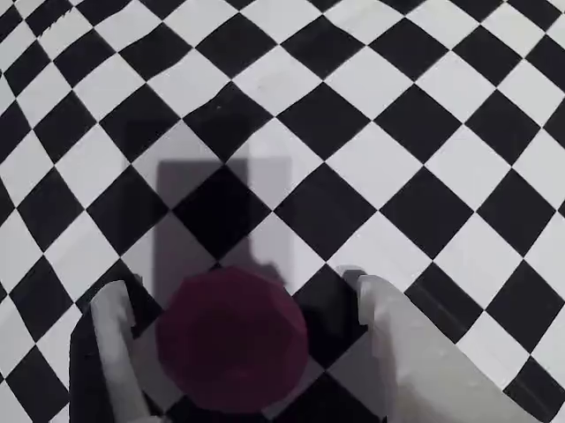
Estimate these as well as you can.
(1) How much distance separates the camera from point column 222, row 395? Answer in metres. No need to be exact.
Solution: 0.09 metres
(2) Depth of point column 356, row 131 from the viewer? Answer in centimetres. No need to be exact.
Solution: 14 centimetres
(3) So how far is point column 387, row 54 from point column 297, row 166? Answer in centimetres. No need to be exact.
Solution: 5 centimetres
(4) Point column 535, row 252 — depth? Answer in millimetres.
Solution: 128 millimetres
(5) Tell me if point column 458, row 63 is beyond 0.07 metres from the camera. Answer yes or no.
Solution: yes
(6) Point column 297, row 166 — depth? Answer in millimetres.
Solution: 136 millimetres
